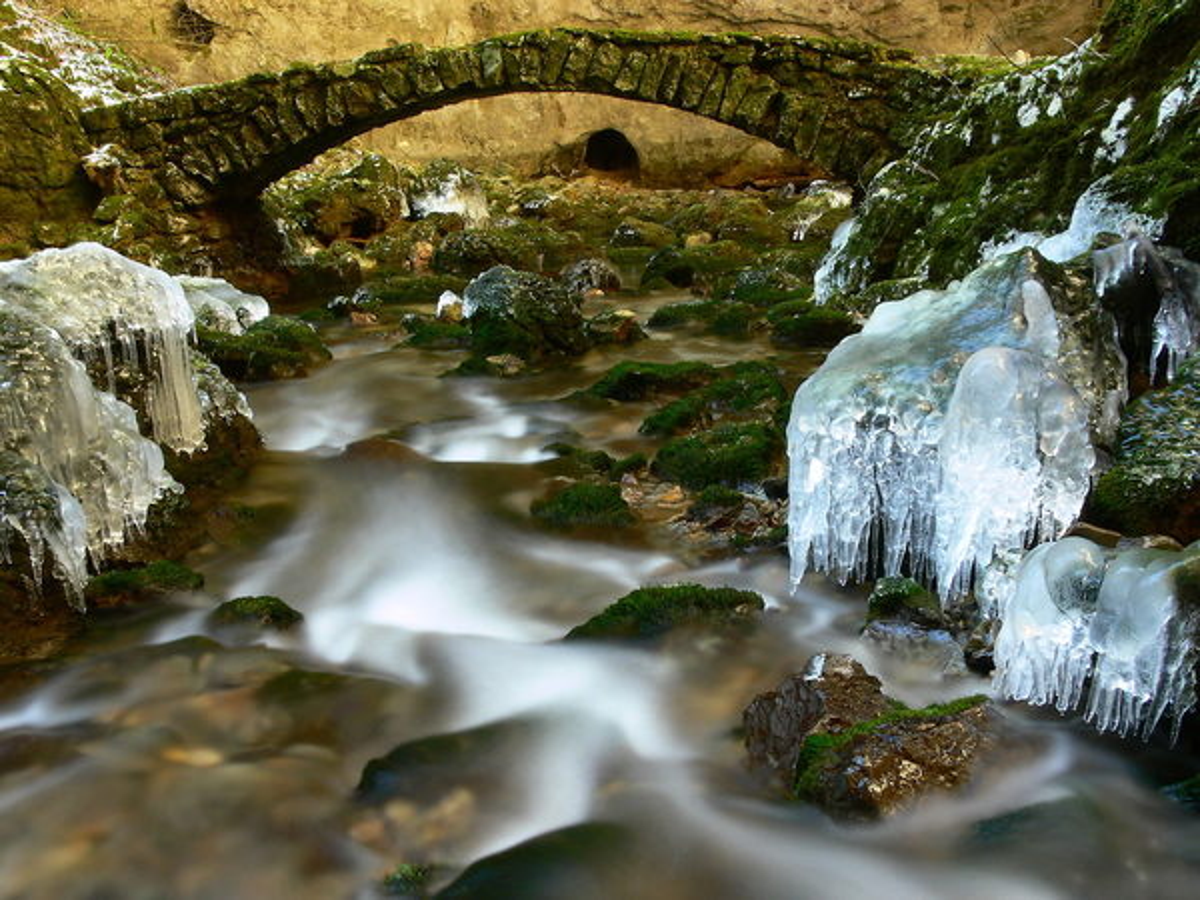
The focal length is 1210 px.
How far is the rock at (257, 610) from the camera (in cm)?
420.0
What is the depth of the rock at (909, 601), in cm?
345.0
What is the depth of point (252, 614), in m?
4.145
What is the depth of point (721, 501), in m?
5.045
